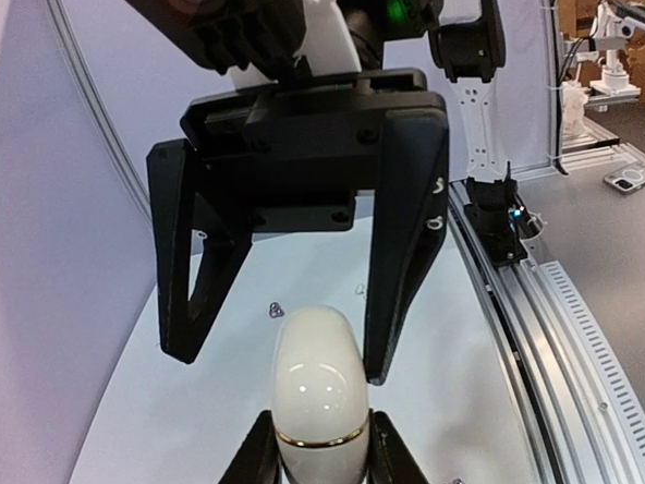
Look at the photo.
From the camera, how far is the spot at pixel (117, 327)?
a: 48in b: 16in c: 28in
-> c
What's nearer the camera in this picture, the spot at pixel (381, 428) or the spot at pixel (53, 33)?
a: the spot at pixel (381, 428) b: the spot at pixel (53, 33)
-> a
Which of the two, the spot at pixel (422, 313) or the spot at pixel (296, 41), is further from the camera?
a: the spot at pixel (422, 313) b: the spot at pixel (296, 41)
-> a
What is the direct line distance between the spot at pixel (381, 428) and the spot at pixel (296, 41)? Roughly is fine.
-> 4in
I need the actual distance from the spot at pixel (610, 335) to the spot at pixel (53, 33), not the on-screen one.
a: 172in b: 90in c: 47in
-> c
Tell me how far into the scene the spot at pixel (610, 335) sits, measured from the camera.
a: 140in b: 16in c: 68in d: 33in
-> b
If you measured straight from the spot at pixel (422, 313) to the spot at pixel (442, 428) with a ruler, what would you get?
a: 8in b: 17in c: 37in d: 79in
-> a
